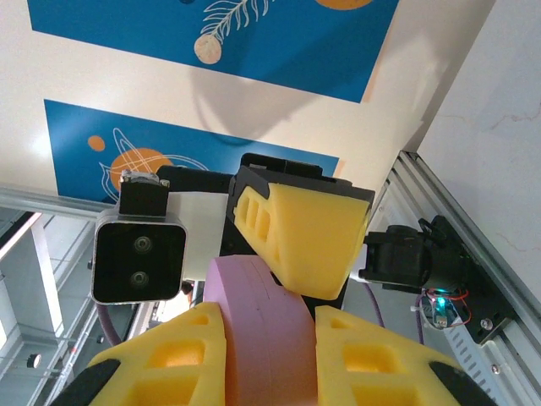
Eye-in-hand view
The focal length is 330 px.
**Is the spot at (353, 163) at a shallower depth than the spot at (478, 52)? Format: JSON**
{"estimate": false}

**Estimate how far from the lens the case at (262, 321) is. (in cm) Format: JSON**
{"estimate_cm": 8.0}

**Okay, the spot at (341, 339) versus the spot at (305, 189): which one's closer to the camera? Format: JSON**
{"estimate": "spot at (341, 339)"}

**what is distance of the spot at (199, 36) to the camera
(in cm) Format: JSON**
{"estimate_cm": 58.6}

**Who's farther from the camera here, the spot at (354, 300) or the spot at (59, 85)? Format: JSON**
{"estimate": "spot at (354, 300)"}

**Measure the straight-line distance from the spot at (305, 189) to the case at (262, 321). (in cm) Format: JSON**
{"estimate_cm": 4.3}

